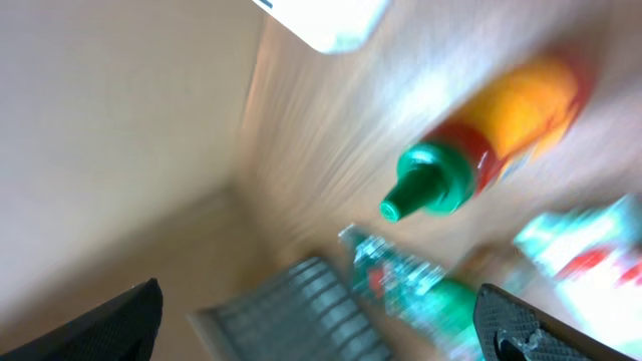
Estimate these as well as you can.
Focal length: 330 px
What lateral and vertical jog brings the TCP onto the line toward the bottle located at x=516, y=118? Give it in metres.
Needs 0.113 m right and 0.026 m up to point at the bottle located at x=516, y=118.
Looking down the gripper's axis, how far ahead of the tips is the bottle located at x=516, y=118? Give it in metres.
Approx. 0.112 m.
